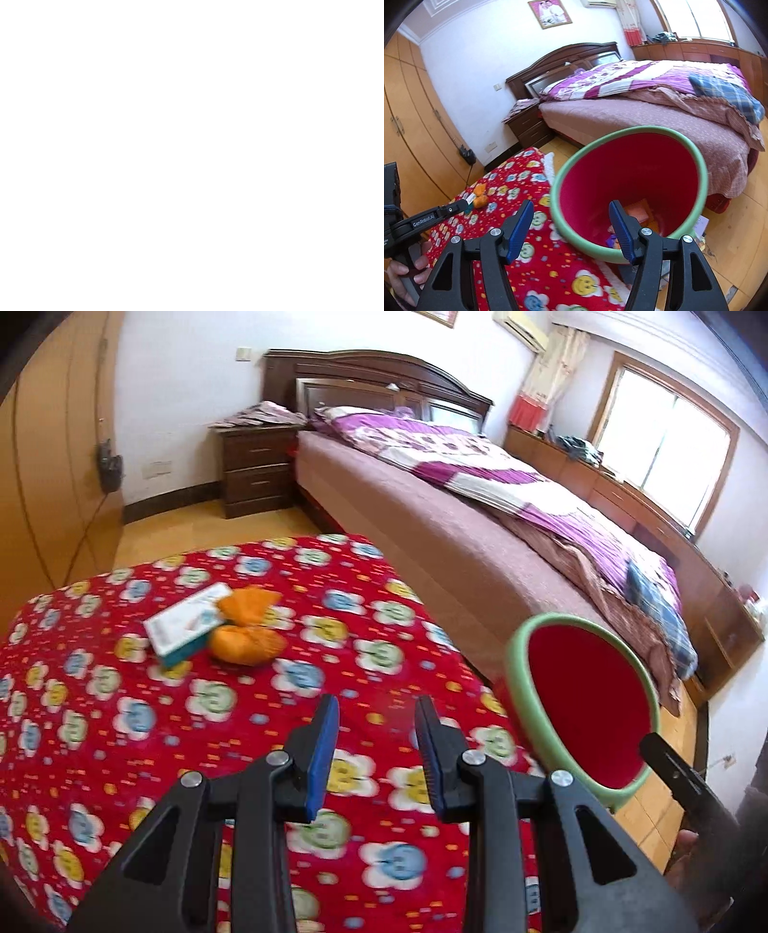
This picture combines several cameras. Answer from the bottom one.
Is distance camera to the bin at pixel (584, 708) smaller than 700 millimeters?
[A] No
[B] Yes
[B]

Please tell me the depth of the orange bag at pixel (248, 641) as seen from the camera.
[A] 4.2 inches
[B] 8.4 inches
[B]

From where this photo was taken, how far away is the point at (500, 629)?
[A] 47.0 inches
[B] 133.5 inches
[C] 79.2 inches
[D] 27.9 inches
[D]

